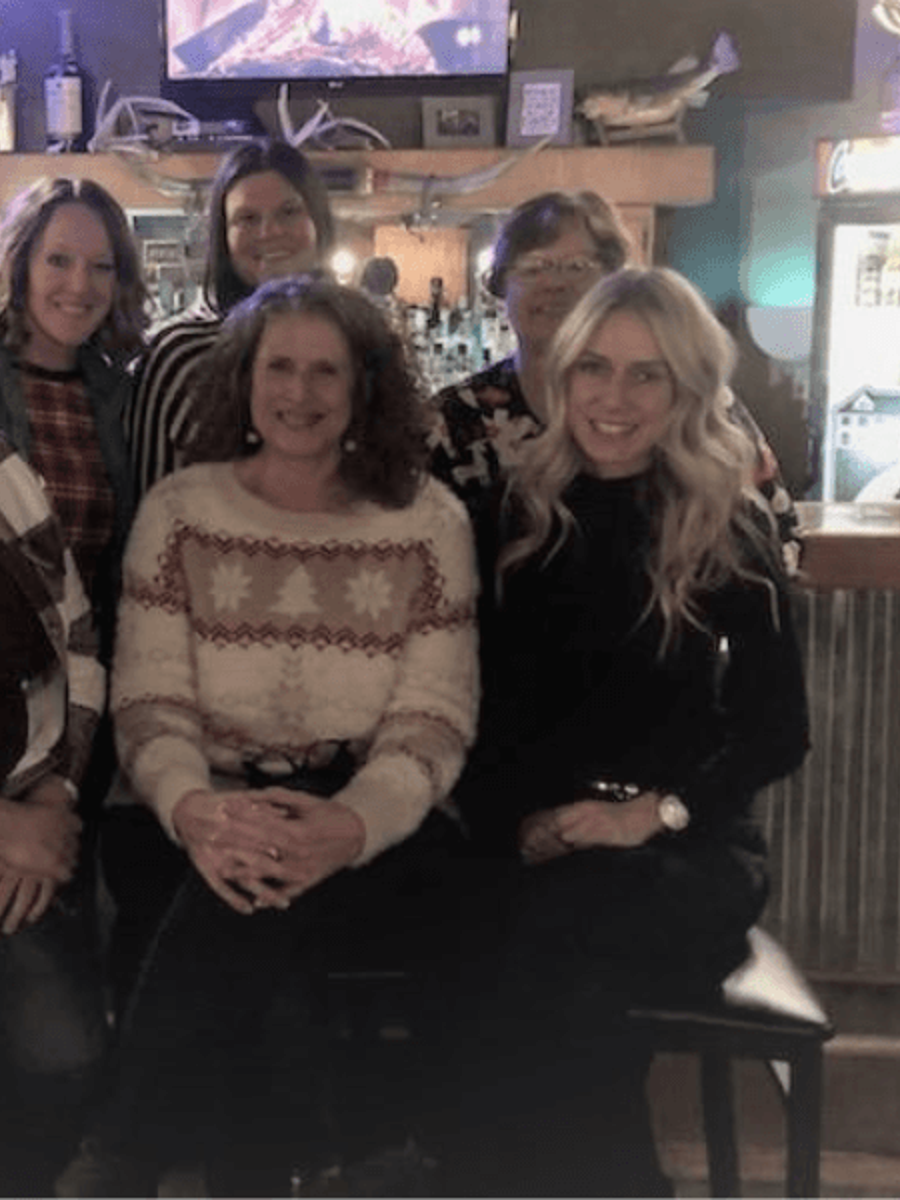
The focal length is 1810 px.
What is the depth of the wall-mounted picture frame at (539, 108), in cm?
607.0
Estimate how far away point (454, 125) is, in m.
6.078
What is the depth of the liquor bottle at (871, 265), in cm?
604.7
